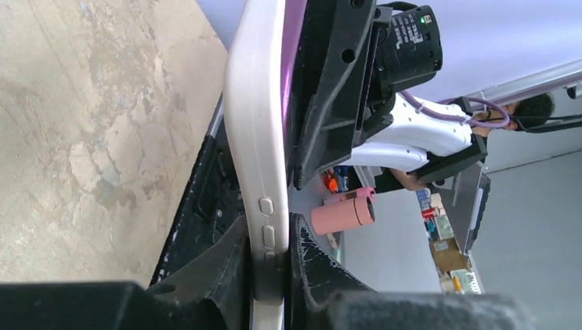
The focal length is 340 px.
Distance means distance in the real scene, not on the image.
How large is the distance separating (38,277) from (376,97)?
306 mm

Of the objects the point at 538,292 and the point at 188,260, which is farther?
the point at 538,292

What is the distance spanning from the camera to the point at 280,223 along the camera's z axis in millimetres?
97

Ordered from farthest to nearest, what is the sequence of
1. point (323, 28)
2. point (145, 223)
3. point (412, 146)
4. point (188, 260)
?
point (412, 146) → point (188, 260) → point (145, 223) → point (323, 28)

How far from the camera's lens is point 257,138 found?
77mm

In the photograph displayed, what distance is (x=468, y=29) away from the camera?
0.614 m

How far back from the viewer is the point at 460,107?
18.94 inches

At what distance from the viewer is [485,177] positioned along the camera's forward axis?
0.606 m

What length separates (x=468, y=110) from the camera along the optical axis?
484mm

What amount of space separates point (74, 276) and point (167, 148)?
0.180 metres

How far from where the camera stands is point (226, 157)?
488 millimetres

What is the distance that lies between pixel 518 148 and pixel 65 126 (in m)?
3.739

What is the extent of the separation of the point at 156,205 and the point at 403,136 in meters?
0.302

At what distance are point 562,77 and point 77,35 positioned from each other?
0.803 m

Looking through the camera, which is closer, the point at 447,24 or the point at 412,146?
the point at 412,146

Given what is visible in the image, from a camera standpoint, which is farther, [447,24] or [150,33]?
[447,24]

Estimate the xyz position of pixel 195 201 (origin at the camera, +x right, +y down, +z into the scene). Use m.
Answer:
(-0.119, 0.046, 0.418)

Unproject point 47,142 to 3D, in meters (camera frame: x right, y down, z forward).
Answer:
(-0.200, -0.019, 0.272)

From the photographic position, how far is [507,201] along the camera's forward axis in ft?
10.305

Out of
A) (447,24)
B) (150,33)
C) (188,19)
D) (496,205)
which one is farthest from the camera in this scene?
(496,205)

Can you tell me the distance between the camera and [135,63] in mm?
397

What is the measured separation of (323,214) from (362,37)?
24.24 inches

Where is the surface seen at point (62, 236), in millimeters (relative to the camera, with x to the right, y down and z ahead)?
(-181, 56, 264)
